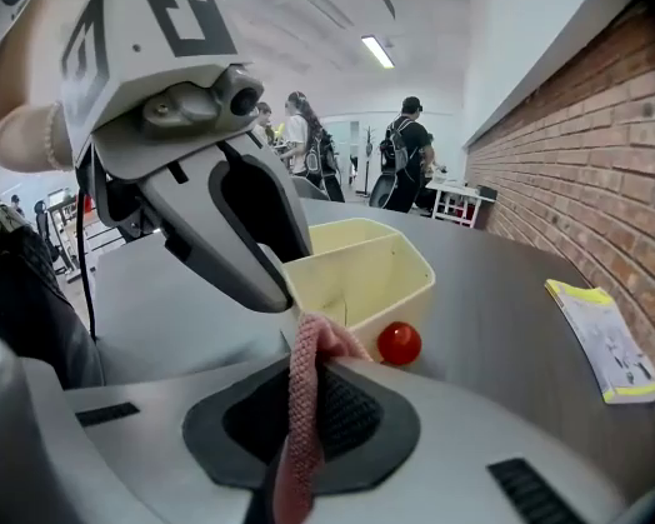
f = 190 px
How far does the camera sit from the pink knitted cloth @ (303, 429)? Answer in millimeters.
Somewhere near 73 millimeters.

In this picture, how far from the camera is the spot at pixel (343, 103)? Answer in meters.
4.191 meters, roughly.

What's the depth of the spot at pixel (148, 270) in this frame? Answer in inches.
Approximately 11.4 inches.

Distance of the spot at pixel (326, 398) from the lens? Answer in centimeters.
About 8.1 centimeters.

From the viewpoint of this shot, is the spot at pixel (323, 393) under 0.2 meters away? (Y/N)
Y.

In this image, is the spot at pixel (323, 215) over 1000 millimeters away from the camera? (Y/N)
N.

